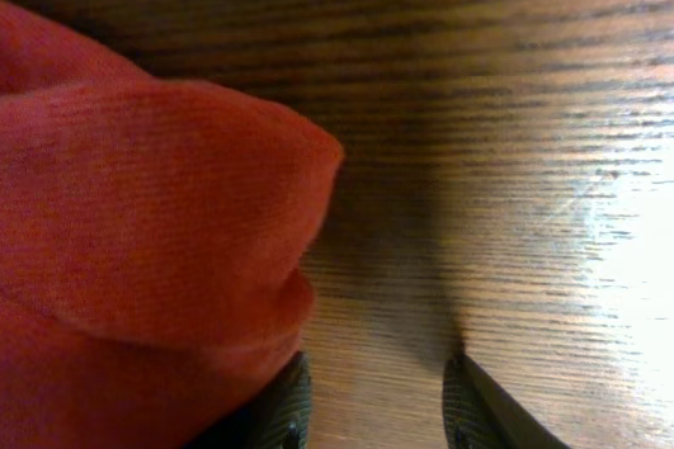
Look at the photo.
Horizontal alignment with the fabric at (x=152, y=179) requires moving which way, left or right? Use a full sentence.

The lateral correction needed for the fabric at (x=152, y=179) is to the left.

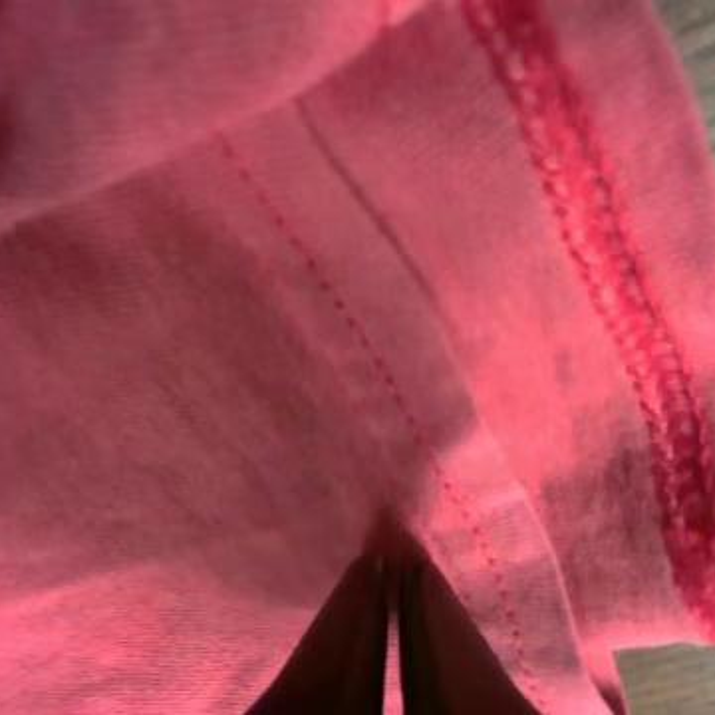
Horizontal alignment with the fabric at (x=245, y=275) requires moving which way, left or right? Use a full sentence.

The lateral correction needed for the fabric at (x=245, y=275) is to the left.

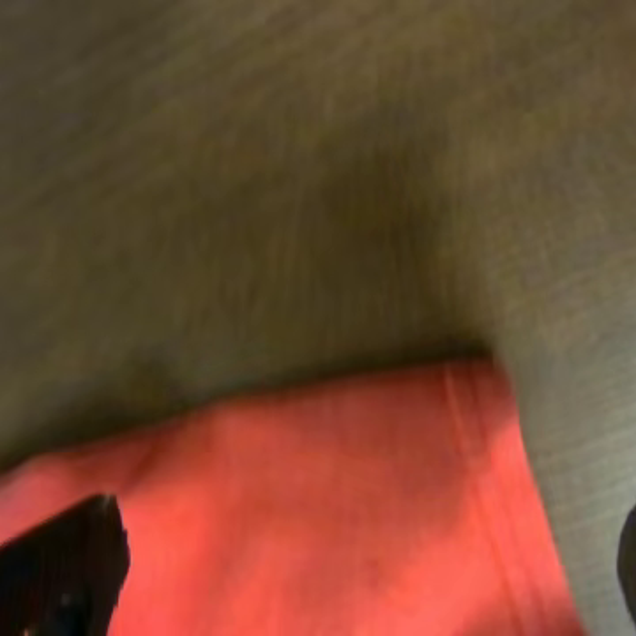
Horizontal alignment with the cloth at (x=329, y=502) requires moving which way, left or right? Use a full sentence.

The lateral correction needed for the cloth at (x=329, y=502) is to the left.

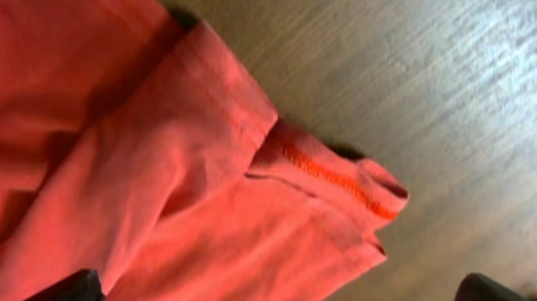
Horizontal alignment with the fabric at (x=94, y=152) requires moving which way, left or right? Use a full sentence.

The lateral correction needed for the fabric at (x=94, y=152) is to the left.

